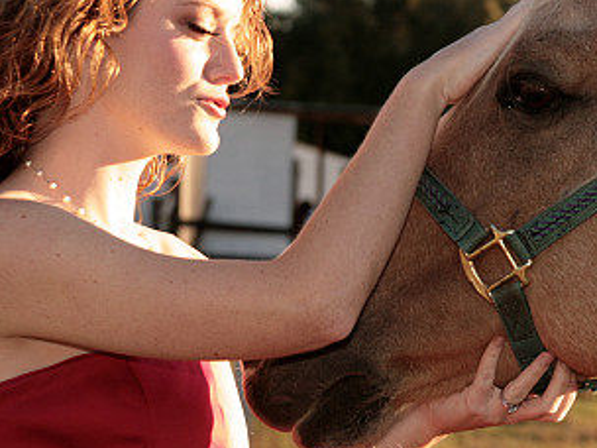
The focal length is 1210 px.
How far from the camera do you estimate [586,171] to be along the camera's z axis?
68.2 inches

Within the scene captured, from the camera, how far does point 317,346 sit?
1734 millimetres

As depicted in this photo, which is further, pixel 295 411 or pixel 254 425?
pixel 254 425

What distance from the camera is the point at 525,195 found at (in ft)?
5.81

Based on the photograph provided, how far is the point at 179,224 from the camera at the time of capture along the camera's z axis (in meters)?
8.79

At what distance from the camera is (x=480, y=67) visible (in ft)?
5.83

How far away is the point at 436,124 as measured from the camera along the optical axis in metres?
1.81

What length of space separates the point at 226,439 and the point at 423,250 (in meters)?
0.52

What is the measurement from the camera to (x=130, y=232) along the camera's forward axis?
2.03m

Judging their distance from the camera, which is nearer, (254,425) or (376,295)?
(376,295)

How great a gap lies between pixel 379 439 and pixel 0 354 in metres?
0.58

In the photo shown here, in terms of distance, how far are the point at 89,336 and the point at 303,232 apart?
326 mm

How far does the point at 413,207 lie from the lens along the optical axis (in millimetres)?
1858

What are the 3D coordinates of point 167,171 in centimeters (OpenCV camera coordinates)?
(-25, -10, 235)

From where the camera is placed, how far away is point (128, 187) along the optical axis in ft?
6.64

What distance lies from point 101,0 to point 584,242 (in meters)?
0.79

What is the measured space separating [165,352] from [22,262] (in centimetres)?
23

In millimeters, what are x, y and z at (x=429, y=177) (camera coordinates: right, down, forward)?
(199, -70, 1836)

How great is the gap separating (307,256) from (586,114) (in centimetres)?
46

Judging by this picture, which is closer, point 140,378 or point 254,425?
point 140,378

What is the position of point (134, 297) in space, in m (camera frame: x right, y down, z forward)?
(-0.22, 0.10, 1.69)
